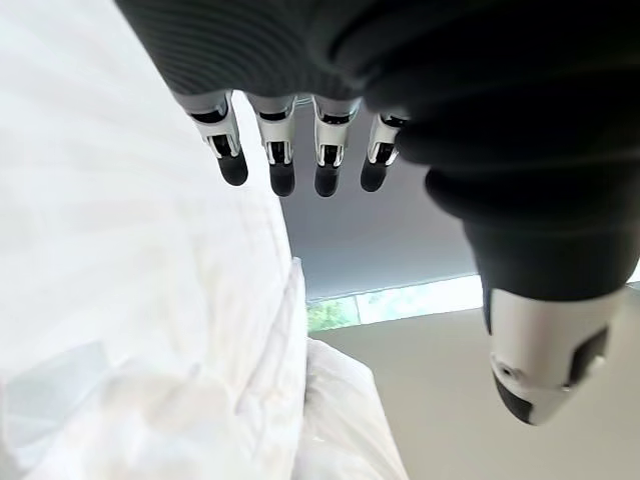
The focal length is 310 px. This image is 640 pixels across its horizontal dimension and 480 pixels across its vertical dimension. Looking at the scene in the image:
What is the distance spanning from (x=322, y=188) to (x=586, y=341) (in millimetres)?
134

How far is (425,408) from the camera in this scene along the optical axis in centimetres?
93.6

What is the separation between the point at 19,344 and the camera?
12.7 cm

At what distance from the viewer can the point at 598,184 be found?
4.7 centimetres

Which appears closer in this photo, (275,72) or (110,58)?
(275,72)

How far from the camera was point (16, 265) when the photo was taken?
0.13 m

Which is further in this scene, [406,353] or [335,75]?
[406,353]

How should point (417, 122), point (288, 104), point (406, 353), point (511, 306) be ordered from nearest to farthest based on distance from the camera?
point (417, 122), point (511, 306), point (288, 104), point (406, 353)

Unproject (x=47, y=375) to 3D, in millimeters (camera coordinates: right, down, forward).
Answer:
(-119, 60, 137)

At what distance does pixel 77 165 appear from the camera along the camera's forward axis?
0.18 metres

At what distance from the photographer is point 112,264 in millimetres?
189

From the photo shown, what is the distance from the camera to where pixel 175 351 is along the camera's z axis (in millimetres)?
240

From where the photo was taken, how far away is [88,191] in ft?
0.60

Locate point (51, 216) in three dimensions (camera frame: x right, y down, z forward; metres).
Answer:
(-0.130, -0.011, 0.156)

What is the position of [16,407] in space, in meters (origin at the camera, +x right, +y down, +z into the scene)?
(-0.120, 0.066, 0.121)

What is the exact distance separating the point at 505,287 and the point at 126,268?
0.21 metres

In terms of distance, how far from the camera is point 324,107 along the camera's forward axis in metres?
0.12

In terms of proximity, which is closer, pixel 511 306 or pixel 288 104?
pixel 511 306

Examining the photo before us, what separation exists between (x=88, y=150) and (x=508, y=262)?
0.22m

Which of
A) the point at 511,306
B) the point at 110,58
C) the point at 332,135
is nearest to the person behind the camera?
the point at 511,306

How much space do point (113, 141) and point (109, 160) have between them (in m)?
0.02

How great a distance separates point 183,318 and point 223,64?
23.7 cm

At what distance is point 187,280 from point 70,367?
0.13 metres
